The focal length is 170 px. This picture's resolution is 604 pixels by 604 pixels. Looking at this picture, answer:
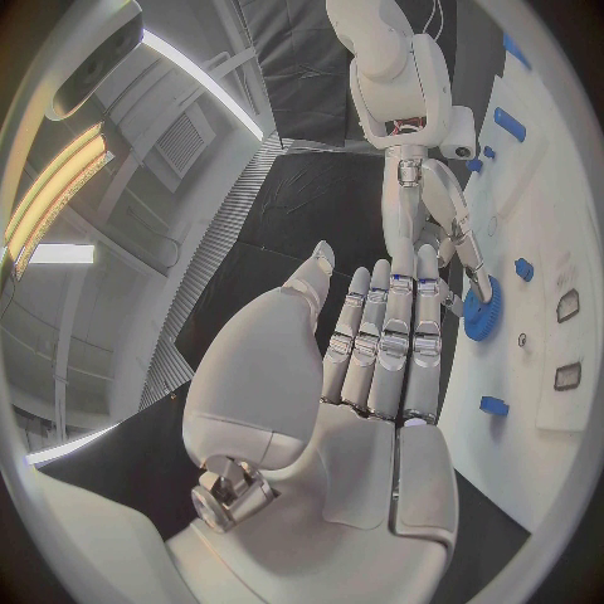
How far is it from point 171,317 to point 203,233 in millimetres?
721

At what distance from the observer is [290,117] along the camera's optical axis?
1003mm

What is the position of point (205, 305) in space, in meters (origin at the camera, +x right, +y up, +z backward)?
(-0.669, -0.009, -1.034)

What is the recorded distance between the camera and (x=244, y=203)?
1.301m

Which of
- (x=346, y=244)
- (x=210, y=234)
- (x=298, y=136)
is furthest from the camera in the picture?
(x=210, y=234)

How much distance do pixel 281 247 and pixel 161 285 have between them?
134.5cm

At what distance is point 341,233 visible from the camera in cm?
84.3

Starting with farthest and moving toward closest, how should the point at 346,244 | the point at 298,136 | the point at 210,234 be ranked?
the point at 210,234, the point at 298,136, the point at 346,244

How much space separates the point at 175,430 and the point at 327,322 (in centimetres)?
83.0

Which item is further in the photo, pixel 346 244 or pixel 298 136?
pixel 298 136

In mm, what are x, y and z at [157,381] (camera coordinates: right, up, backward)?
(-1301, -558, -1110)

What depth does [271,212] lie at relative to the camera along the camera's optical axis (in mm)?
1075

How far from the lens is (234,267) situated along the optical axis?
1.050m

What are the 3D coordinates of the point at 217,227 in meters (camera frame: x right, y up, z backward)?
(-0.798, 0.555, -1.367)

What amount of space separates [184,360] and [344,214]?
1331 mm

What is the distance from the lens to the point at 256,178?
1.363 m

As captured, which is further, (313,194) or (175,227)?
(175,227)

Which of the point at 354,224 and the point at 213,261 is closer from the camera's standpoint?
the point at 354,224

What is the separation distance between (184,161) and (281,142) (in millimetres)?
1090

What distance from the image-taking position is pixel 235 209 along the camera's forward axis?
1.324 metres

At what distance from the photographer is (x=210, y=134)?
141.7cm

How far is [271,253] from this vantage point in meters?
0.969

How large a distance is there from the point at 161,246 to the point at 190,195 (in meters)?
0.524
